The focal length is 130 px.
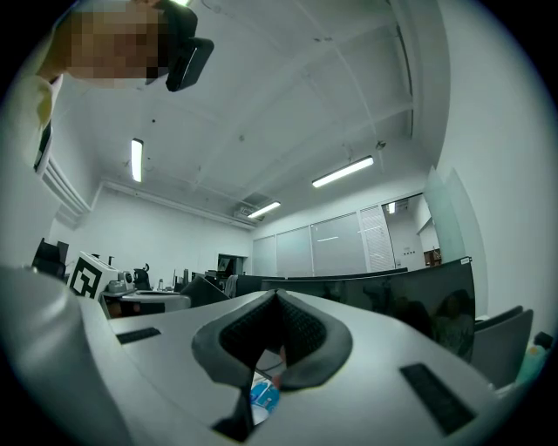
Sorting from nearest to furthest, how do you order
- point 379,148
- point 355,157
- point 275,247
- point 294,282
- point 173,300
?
point 173,300 → point 294,282 → point 379,148 → point 355,157 → point 275,247

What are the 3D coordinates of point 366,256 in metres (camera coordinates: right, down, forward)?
(1.702, 0.612, 2.231)

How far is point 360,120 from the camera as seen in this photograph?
5.841ft

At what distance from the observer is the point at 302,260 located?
3.166m

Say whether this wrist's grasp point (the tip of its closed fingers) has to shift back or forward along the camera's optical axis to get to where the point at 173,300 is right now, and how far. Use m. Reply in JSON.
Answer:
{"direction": "forward", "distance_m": 0.032}

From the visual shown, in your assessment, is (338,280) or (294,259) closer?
(338,280)

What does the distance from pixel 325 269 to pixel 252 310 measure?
9.823 feet

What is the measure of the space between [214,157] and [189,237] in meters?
2.372

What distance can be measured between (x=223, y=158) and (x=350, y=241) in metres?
3.266

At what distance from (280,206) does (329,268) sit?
7.894ft

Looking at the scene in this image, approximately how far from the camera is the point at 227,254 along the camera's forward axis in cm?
409.1

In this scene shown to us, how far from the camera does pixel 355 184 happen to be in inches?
107.41

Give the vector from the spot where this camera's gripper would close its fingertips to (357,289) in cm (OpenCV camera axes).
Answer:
(19.4, 10.2, 16.1)

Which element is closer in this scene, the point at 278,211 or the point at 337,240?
the point at 337,240

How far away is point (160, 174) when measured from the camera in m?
2.553

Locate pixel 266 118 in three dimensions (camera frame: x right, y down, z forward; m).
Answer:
(-0.211, -1.823, 1.861)

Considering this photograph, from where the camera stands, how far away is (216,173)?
3011 millimetres

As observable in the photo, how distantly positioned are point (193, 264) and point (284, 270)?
256.7 centimetres

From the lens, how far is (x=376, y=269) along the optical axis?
2044 mm

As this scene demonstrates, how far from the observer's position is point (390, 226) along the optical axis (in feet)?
7.091

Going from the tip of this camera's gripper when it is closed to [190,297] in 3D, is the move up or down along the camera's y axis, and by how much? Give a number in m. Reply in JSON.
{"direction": "down", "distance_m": 0.060}

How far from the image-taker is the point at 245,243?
4.643 meters

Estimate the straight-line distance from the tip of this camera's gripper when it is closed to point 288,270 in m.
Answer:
3.468

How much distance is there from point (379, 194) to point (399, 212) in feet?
1.839

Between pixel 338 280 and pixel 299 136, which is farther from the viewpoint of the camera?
pixel 299 136

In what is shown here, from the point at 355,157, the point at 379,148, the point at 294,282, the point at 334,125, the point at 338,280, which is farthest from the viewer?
the point at 355,157

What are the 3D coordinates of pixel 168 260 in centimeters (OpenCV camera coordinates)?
(-289.2, 92.1, 279.3)
